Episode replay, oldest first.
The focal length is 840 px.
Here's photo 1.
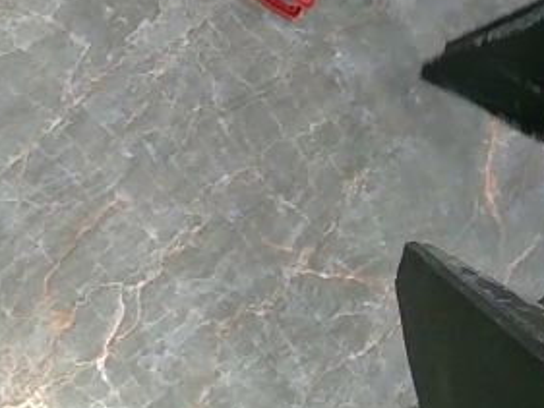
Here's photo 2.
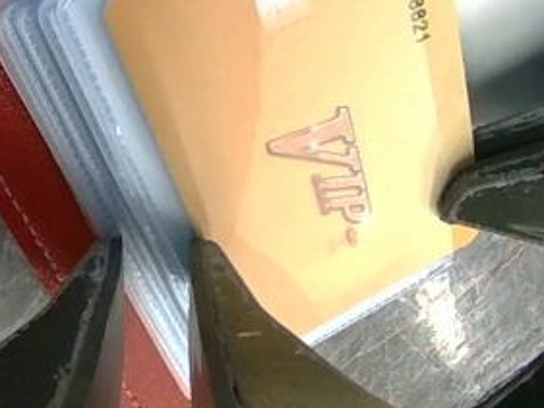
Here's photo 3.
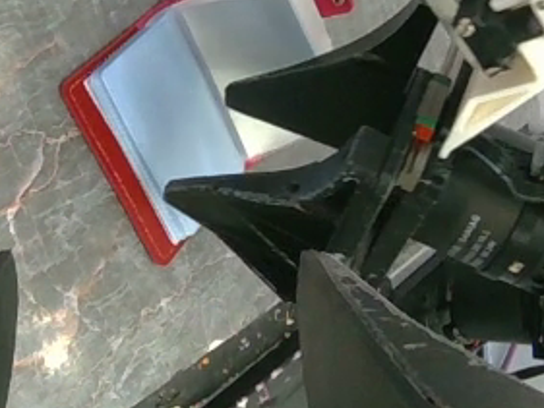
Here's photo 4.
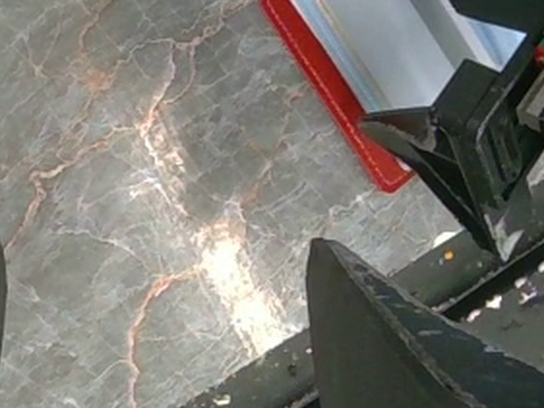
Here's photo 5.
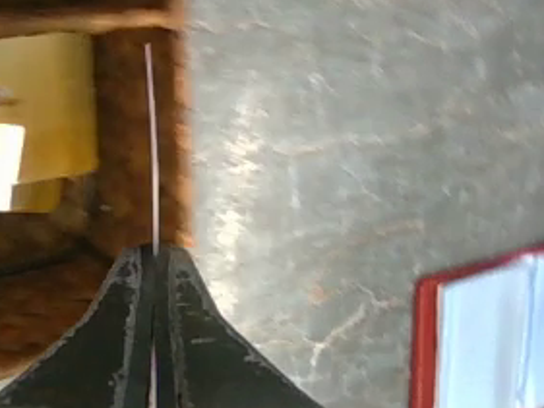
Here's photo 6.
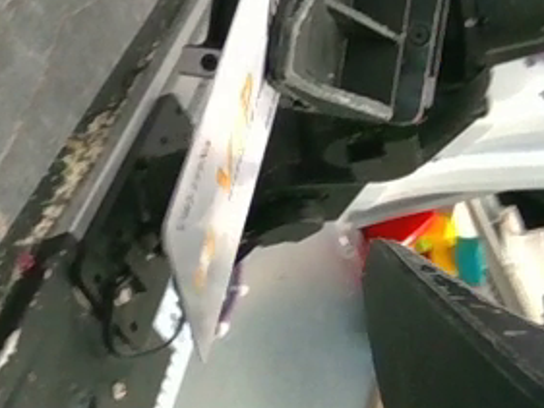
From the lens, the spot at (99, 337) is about 471 mm away.
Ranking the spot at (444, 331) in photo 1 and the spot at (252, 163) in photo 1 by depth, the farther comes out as the spot at (252, 163) in photo 1.
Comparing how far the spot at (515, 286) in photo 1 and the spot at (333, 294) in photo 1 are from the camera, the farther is the spot at (515, 286) in photo 1.
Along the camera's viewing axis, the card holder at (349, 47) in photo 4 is 366 mm out.
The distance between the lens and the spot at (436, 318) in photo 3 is 610 mm.
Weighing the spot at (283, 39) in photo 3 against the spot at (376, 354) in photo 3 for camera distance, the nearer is the spot at (376, 354) in photo 3.
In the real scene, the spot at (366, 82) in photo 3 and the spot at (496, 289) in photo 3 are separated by 268 mm, point to point.
